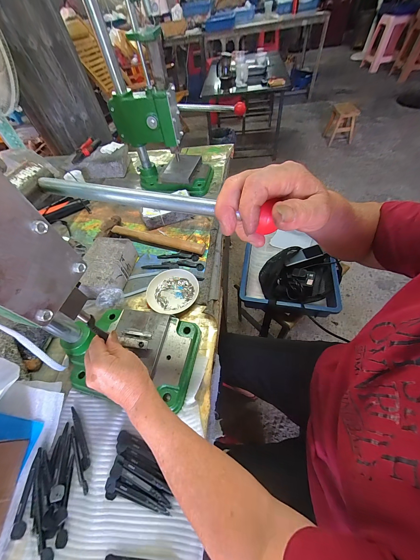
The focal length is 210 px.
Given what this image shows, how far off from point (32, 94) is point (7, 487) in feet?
5.722

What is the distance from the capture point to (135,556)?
276mm

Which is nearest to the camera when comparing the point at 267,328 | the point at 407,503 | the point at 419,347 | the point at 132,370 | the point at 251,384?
the point at 407,503

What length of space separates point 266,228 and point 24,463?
1.633ft

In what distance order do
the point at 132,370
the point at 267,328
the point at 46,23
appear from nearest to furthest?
the point at 132,370
the point at 267,328
the point at 46,23

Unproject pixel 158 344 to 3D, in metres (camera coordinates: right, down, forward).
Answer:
(-0.093, 0.117, 0.387)

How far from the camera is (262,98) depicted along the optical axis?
195.7 centimetres

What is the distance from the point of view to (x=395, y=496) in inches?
6.37

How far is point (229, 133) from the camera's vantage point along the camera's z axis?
168.8 centimetres

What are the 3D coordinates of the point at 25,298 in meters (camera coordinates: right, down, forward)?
(-0.156, 0.016, 0.181)

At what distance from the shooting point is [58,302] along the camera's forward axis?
21.0cm

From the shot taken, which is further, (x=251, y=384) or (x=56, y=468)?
(x=251, y=384)

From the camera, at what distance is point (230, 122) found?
191.2 cm

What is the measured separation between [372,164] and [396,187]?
252mm

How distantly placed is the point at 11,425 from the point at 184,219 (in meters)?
0.578

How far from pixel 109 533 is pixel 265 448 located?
0.267 metres

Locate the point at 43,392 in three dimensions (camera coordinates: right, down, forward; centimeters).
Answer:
(-28.8, 19.4, 37.1)

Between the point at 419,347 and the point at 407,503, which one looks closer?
the point at 407,503

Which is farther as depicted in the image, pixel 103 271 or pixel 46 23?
pixel 46 23

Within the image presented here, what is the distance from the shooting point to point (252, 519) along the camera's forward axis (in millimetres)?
194

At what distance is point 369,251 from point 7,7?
174.5cm

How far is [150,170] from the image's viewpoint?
28.72 inches

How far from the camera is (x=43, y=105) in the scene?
1.245 meters
